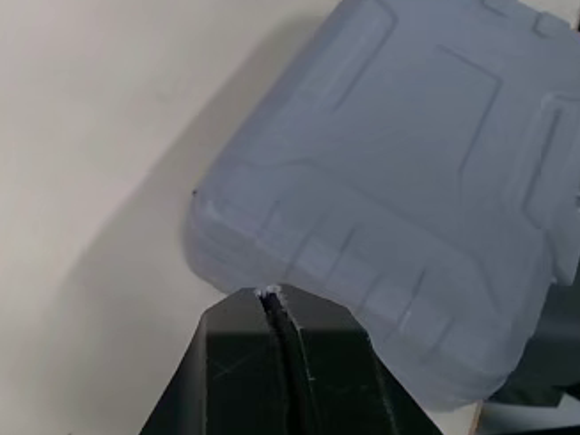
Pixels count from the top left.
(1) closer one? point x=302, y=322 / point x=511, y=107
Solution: point x=302, y=322
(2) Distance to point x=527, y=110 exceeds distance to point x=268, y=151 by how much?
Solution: 5.3 cm
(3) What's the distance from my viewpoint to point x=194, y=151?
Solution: 27.2 cm
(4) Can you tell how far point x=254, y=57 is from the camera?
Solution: 31.4 cm
